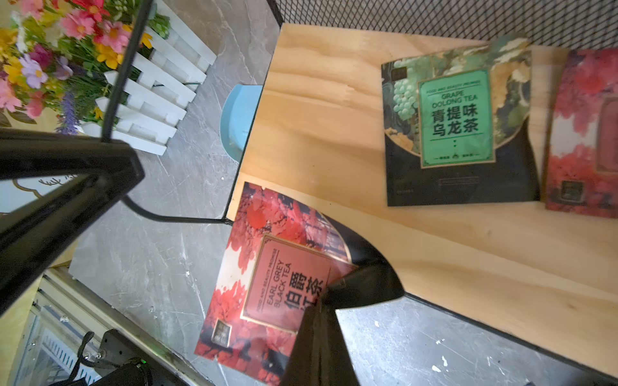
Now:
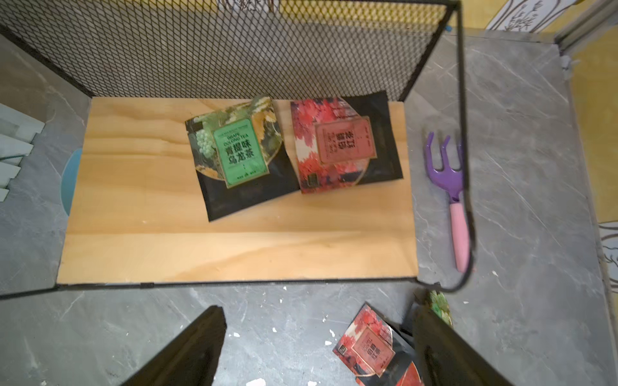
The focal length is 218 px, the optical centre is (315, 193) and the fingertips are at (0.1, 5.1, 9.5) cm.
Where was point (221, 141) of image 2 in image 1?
[430, 100]
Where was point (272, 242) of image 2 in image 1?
[471, 263]
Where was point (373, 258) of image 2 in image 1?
out of view
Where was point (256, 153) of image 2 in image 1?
[483, 128]
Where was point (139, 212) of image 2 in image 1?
[309, 169]
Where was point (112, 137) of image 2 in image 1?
[295, 74]
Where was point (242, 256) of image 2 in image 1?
[422, 264]
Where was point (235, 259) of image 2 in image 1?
[413, 265]
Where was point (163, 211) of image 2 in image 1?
[334, 175]
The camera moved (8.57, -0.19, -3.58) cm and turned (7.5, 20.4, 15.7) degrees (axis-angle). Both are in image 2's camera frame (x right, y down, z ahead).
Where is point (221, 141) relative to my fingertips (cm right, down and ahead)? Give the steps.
Same point in image 1: (430, 100)
Lens distortion: small
Corrected for the turn = (430, 100) rotated by (-7.5, -20.4, -15.7) degrees = (320, 125)
Parallax in x = 320 - 221 = 99 px
Pixels from centre = 320 - 315 = 5 px
Depth = (focal length * move right - pixels from centre * move ahead) / parallax = (218 * 8.57 - 5 * (-3.58)) / 99 = (1868.26 - (-17.9)) / 99 = 1886.16 / 99 = 19.1 cm
Right of the camera: about -8.2 cm
Down from the camera: about -4.3 cm
Offset = (right, down, depth) - fingertips = (-8.2, -4.3, 19.1) - (0.1, 5.1, 9.5) = (-8.3, -9.4, 9.6) cm
Is that point where the fingertips would close? no
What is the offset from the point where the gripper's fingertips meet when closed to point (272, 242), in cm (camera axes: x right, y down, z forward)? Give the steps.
Same point in image 1: (471, 263)
Lens distortion: small
Corrected for the turn = (471, 263) rotated by (-7.5, -20.4, -15.7) degrees = (392, 251)
Parallax in x = 392 - 272 = 120 px
Pixels from centre = 392 - 315 = 77 px
Depth = (focal length * move right - pixels from centre * move ahead) / parallax = (218 * 8.57 - 77 * (-3.58)) / 120 = (1868.26 - (-275.66)) / 120 = 2143.92 / 120 = 17.9 cm
Right of the camera: about -3.6 cm
Down from the camera: about 3.7 cm
Offset = (right, down, depth) - fingertips = (-3.6, 3.7, 17.9) - (0.1, 5.1, 9.5) = (-3.7, -1.4, 8.4) cm
Is that point where the fingertips would close? no
